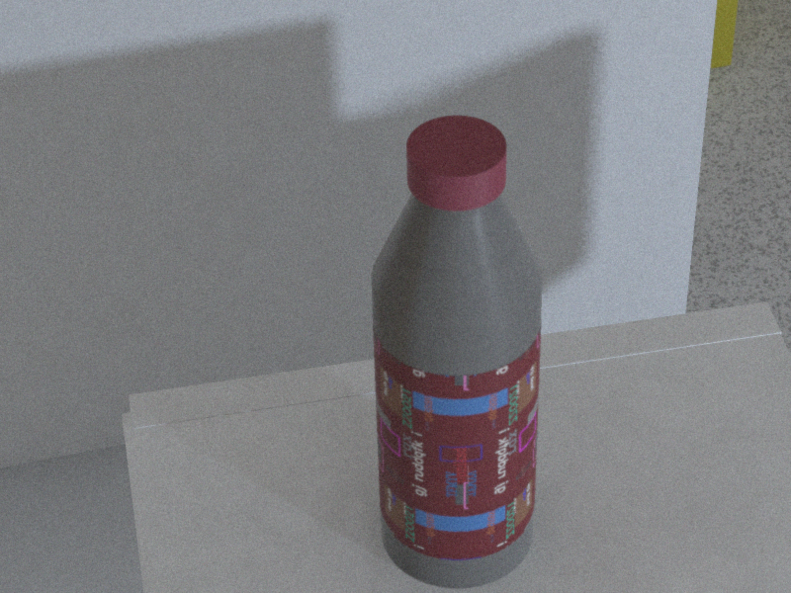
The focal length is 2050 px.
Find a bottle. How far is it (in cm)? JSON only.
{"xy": [457, 364], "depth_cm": 63.4}
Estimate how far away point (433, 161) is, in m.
0.605
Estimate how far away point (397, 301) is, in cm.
63.0
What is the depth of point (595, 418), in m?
0.765
